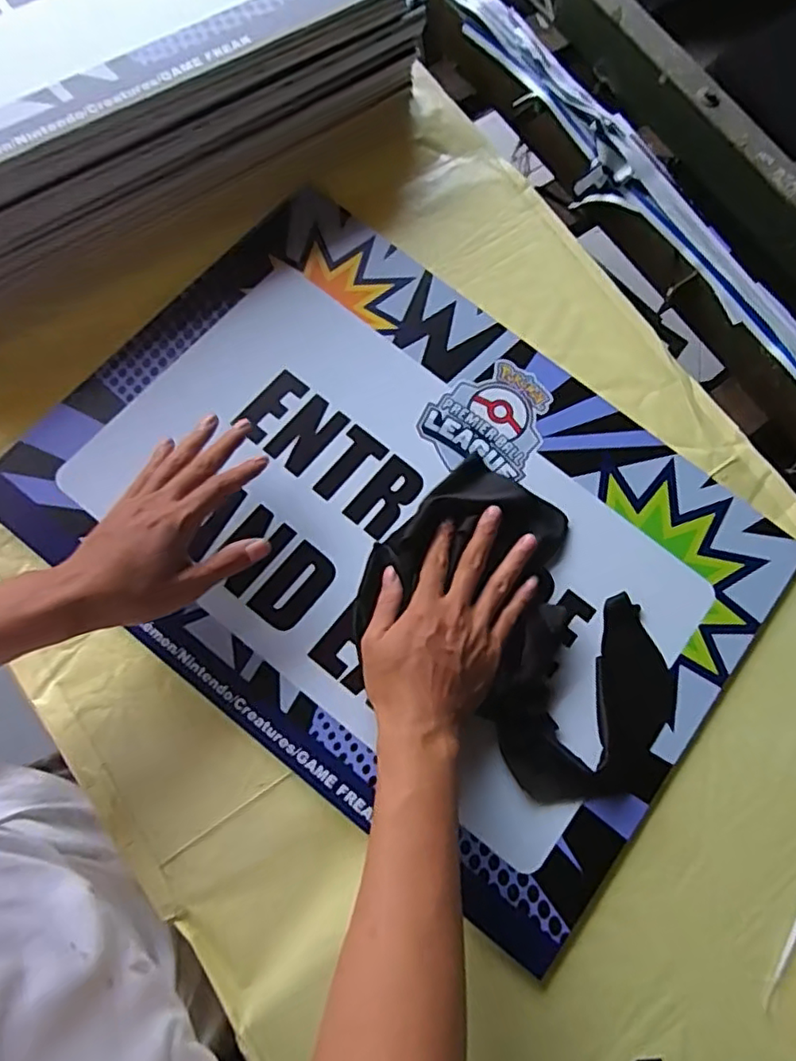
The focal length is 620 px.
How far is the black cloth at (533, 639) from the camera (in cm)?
50.7
